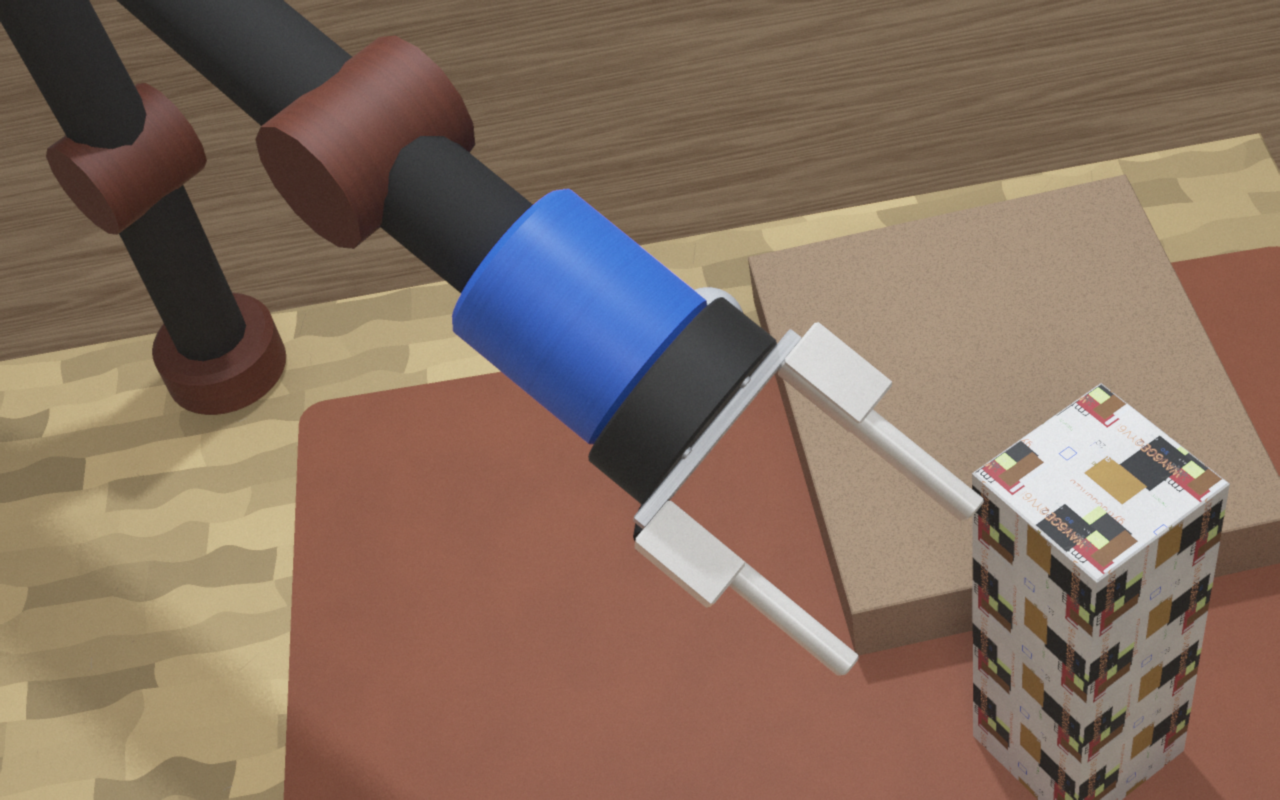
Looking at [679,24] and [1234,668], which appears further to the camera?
[679,24]

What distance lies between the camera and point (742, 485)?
1004 mm

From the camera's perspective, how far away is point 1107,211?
1.04 m

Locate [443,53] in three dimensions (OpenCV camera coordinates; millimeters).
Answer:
(-243, -428, 2268)

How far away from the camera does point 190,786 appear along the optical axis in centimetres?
93.2

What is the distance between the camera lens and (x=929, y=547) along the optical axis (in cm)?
91.3

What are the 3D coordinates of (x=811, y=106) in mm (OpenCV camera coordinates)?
(197, -337, 2111)

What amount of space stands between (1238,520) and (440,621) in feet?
1.34

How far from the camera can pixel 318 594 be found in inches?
39.25

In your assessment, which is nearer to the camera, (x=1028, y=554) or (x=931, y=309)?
(x=1028, y=554)

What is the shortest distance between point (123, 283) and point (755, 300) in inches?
47.44

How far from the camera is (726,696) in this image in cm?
92.0

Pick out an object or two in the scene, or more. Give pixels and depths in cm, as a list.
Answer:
- box (990,375): 97.7 cm

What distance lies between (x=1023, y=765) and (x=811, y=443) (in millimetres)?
205

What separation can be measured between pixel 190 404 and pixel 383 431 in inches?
4.72

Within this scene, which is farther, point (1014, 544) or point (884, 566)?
point (884, 566)

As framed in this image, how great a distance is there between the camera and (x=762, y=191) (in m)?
2.03

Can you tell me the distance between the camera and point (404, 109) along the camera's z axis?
679mm
